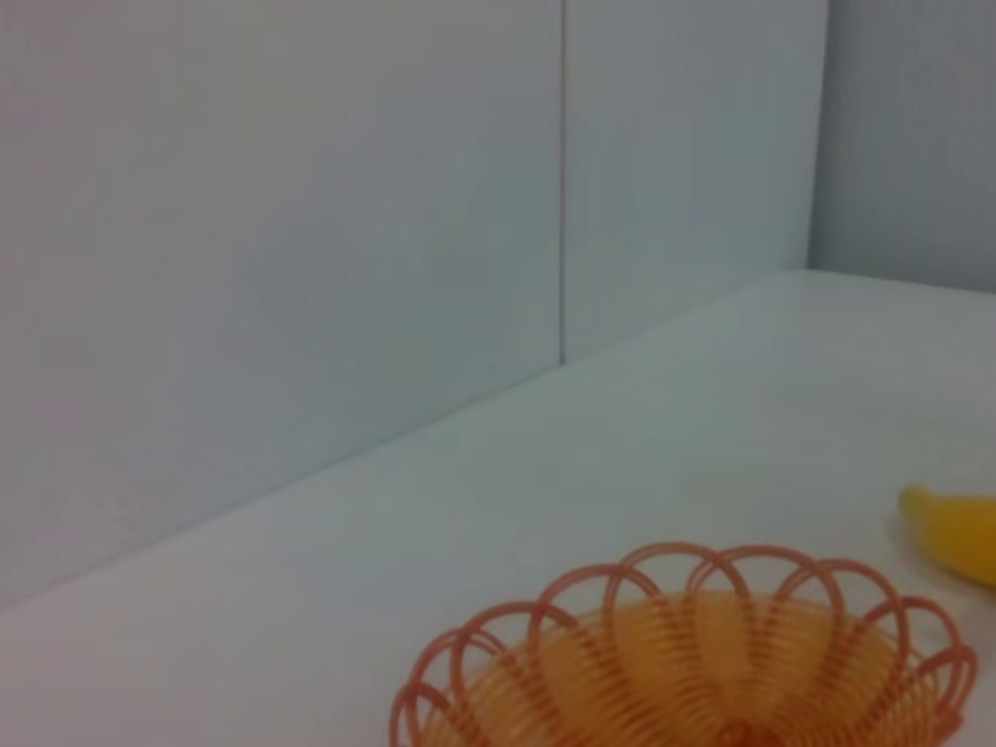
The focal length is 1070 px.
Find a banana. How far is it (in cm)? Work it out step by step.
Location: (989, 533)
Edges: (969, 578), (980, 497)
Size in the image = √((980 - 969)² + (578 - 497)²) = 82 px
Physical size ≈ 3.4 cm
Distance = focal length × physical size / size in the image = 1070 × 3.4 / 82 = 44.4 cm
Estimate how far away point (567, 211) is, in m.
0.65
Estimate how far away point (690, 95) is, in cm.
72.9
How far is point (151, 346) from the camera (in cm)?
44.7
